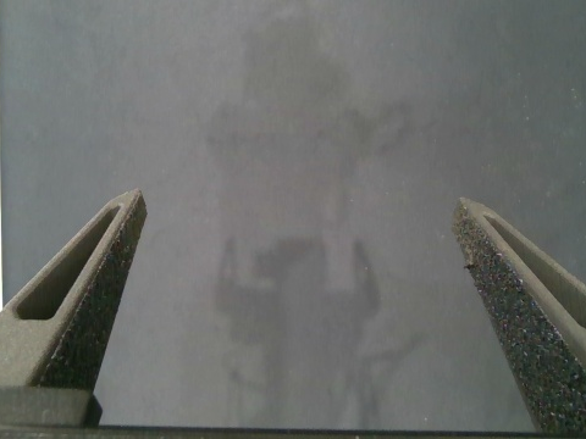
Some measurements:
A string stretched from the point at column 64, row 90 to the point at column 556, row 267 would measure 38.7 centimeters.
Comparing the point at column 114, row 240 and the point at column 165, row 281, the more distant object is the point at column 165, row 281.
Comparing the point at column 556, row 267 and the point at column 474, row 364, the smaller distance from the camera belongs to the point at column 556, row 267.
